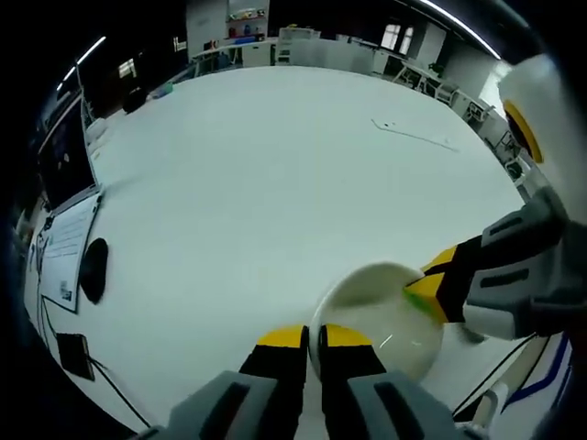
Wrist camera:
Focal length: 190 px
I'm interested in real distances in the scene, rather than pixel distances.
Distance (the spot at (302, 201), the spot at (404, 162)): 23 centimetres
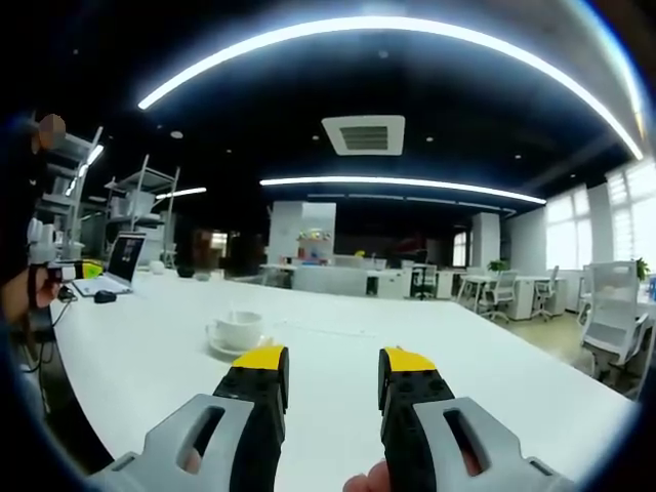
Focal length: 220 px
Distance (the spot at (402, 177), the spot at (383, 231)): 186 centimetres
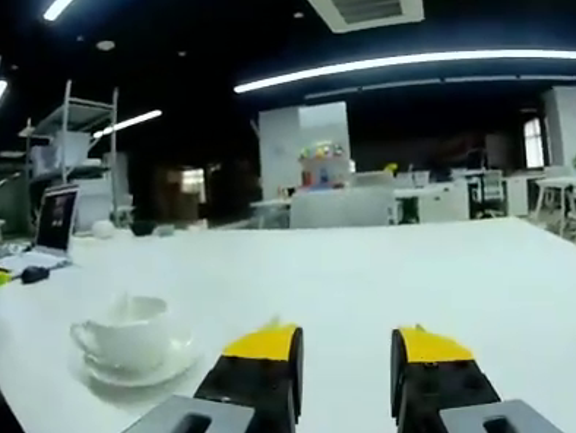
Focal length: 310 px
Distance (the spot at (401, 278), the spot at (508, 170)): 543 centimetres
